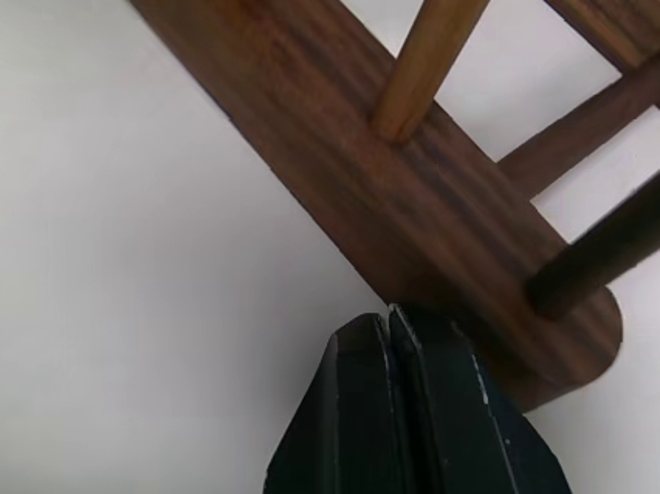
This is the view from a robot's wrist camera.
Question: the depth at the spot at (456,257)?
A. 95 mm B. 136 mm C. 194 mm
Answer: A. 95 mm

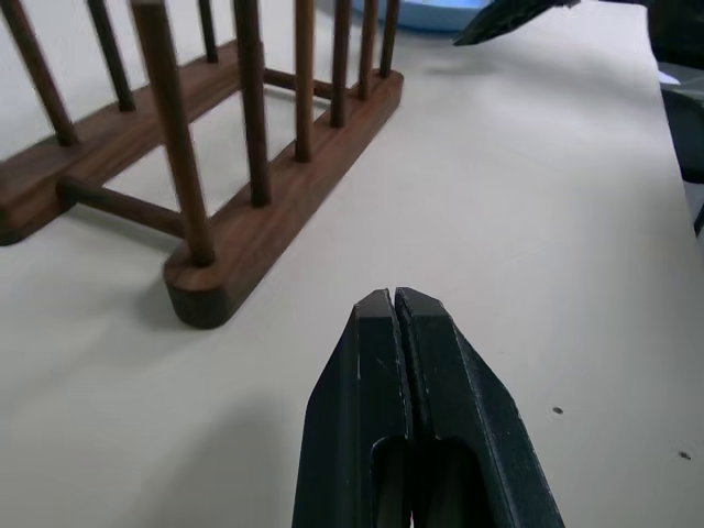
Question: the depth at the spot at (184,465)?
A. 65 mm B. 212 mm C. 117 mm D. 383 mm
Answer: C. 117 mm

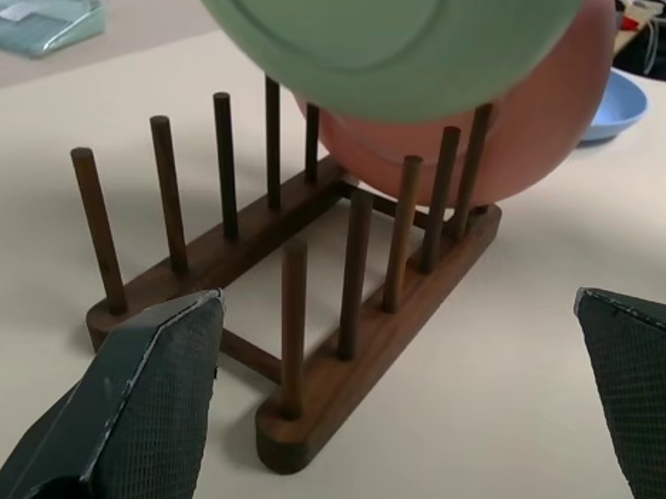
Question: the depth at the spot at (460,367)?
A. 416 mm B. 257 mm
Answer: B. 257 mm

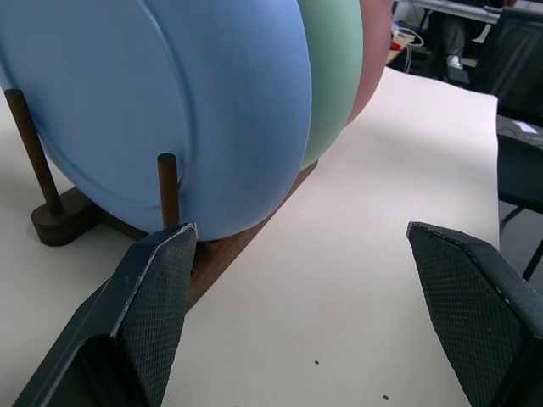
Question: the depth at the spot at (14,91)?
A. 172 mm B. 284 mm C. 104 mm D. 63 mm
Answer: A. 172 mm

